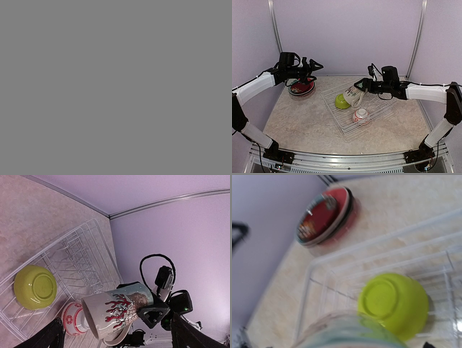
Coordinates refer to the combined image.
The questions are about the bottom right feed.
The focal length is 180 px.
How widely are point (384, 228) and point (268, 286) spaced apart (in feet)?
1.640

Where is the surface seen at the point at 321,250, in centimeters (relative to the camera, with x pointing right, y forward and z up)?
(-7.2, 54.9, 3.5)

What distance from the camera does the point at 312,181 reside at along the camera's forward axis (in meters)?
0.746

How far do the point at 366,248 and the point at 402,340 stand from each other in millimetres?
239

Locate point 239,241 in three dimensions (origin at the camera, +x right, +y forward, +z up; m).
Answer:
(-0.164, 0.259, 0.031)

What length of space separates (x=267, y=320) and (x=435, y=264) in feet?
1.771

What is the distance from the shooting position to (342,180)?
2.422 ft

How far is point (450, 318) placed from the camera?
245 millimetres

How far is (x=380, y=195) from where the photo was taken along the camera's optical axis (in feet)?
1.613

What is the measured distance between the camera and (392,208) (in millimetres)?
435

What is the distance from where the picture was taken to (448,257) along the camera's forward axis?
289 mm

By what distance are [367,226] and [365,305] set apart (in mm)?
252

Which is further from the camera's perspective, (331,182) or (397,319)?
(331,182)

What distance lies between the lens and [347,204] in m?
0.470

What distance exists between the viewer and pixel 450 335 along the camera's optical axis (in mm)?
233

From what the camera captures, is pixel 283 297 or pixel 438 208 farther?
pixel 283 297

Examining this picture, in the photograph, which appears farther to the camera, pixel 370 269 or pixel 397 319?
pixel 370 269
